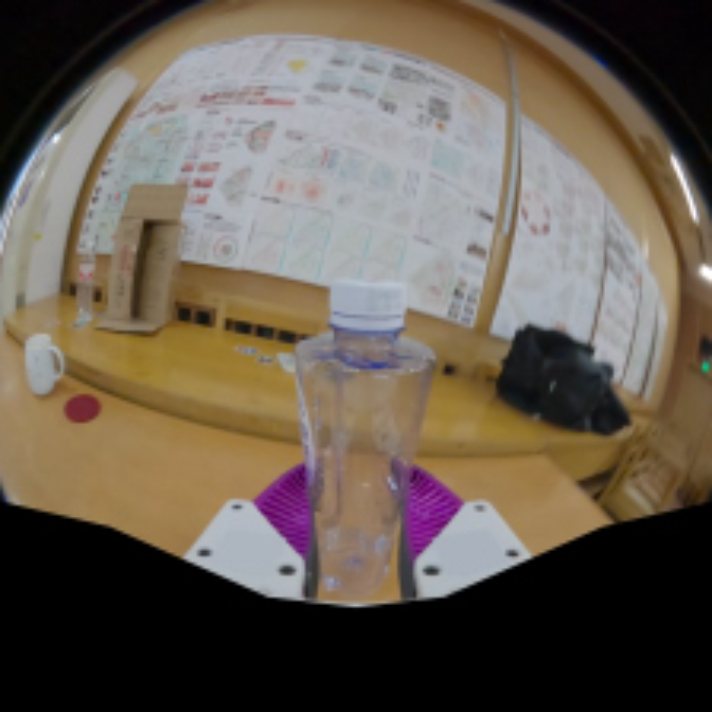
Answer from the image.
1. Estimate the camera's range to the spot at pixel column 402, row 255. In m, please. Digits only.
0.866
2. Where along the depth axis is the spot at pixel column 452, row 386, counting from the camera in m? Digits only.
0.862
3. How far off is the spot at pixel column 522, row 360 from the spot at pixel column 128, row 290 in m? Digits only.
1.187
4. Tell me the distance from the viewpoint to the spot at pixel column 208, row 430. In m, please. Digits only.
0.398
5. please estimate depth for the spot at pixel column 182, row 198
In m, please. Digits only.
0.543
6. Tell me the distance between the camera and the spot at pixel column 545, row 535. In m, please. Digits only.
0.300
7. distance from camera to the spot at pixel column 522, row 360 in m? Digits only.
0.766
